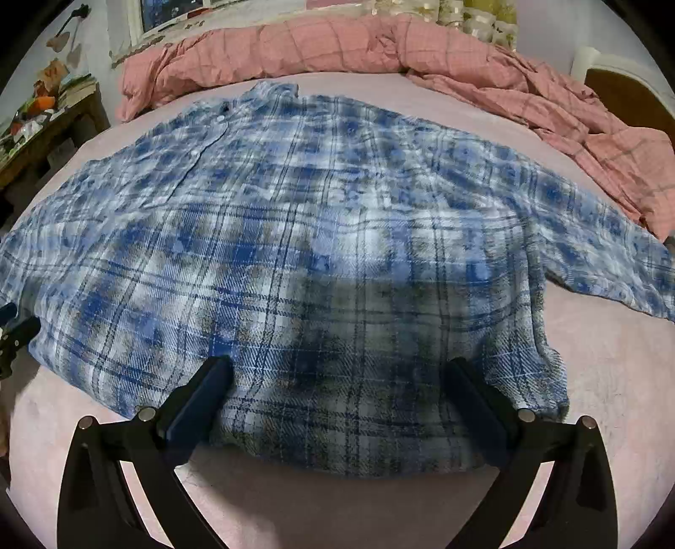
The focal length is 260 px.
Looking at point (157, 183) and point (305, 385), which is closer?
point (305, 385)

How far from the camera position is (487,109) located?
0.37 m

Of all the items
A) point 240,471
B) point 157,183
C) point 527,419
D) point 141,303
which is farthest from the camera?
point 157,183

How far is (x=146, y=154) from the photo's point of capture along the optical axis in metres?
0.26

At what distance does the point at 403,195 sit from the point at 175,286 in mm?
165

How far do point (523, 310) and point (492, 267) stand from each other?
3.2 cm

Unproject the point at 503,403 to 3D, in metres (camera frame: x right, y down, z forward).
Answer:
(0.055, 0.039, 0.066)

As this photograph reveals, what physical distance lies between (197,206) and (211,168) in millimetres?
100

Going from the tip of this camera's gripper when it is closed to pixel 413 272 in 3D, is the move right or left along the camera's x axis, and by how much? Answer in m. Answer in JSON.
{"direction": "right", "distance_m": 0.039}

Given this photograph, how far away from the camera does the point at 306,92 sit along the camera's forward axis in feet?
1.26

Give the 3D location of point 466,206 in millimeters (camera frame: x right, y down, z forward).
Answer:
(98, -59, 172)

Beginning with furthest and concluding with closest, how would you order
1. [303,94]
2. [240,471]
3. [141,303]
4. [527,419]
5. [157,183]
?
1. [303,94]
2. [157,183]
3. [141,303]
4. [240,471]
5. [527,419]

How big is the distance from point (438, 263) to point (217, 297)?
0.381 ft

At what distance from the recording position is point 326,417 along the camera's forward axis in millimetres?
91

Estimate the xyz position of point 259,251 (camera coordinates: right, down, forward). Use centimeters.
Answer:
(-4.1, -1.8, 13.4)

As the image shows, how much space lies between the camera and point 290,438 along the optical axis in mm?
85

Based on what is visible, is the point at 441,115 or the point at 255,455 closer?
the point at 255,455

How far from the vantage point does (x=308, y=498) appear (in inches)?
3.04

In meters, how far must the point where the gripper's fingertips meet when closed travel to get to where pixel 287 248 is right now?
0.06

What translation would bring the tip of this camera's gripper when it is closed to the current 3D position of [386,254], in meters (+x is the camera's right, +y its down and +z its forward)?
(0.025, -0.053, 0.007)

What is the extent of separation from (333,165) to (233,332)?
16.7 centimetres

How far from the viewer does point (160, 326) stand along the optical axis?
11.2cm

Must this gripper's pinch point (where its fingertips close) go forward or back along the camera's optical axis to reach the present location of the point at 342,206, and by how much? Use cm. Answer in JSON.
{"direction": "forward", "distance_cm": 4.8}

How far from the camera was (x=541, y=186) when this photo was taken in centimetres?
18.9

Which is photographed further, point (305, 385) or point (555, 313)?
point (555, 313)

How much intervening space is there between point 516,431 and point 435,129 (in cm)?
29.7

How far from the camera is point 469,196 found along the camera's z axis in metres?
0.18
